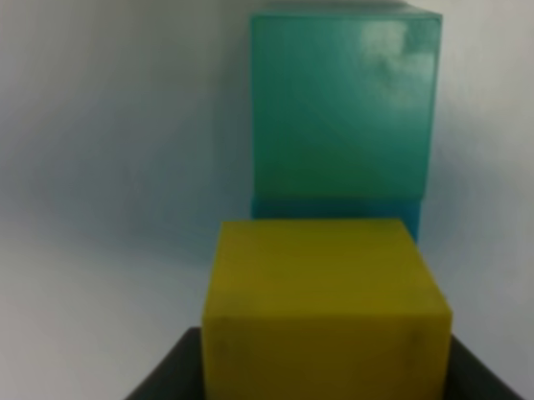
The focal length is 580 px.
How much jaw opening does the teal-green cube seen at column 343, row 105 require, in cm? Leave out the unit.
=> 4.3
What is the true 3D distance from the teal-green cube seen at column 343, row 105 to the blue cube seen at column 334, row 209, in cm? Leave out the unit.
=> 2.7
Given the blue cube seen at column 334, row 209 and the yellow cube seen at column 323, row 326, return the one closer to the camera.
=> yellow cube
